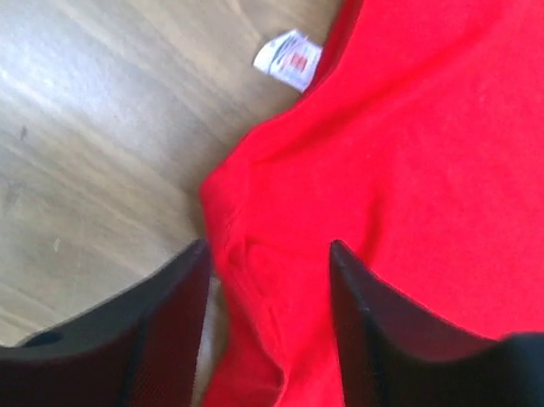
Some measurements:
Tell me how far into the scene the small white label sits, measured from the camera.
23.2 centimeters

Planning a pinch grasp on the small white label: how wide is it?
2.8 centimeters

